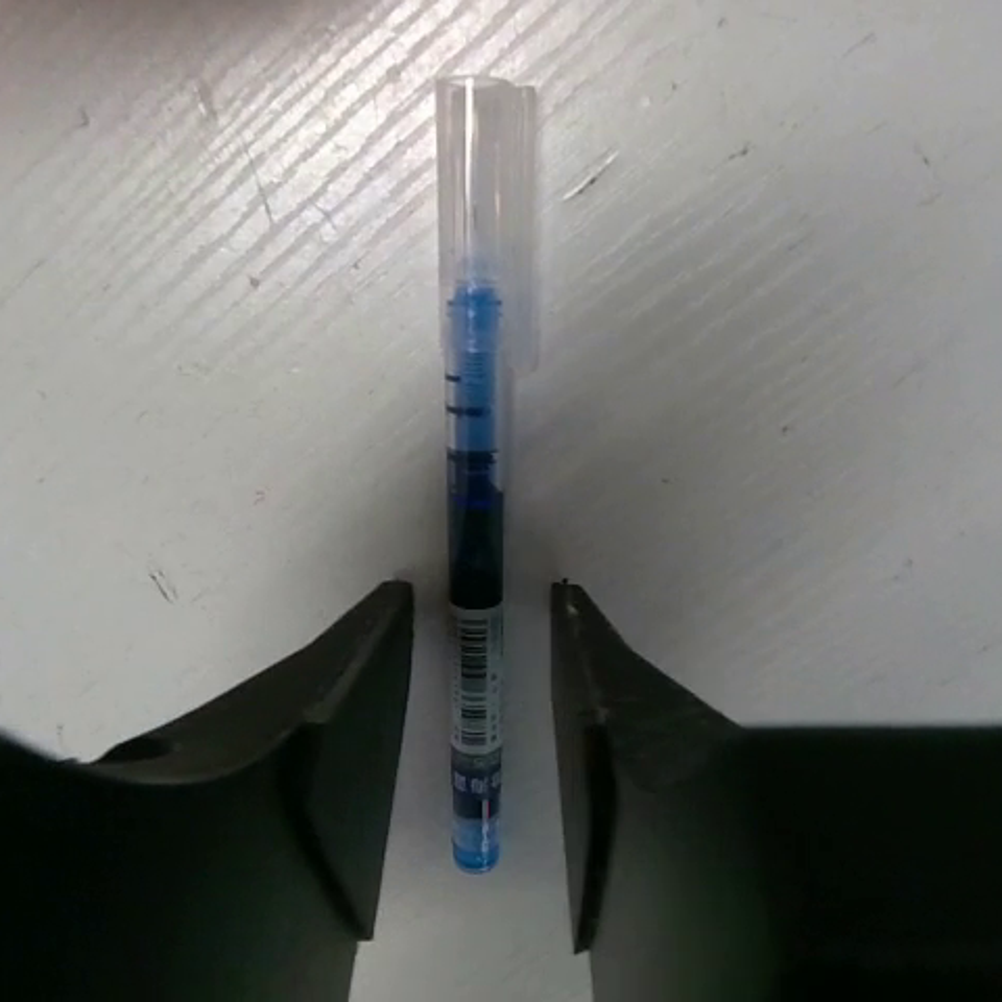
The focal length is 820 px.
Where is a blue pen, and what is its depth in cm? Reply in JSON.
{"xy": [485, 115], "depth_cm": 12.7}
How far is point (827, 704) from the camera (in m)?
0.160
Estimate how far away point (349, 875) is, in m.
0.091
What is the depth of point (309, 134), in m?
0.127
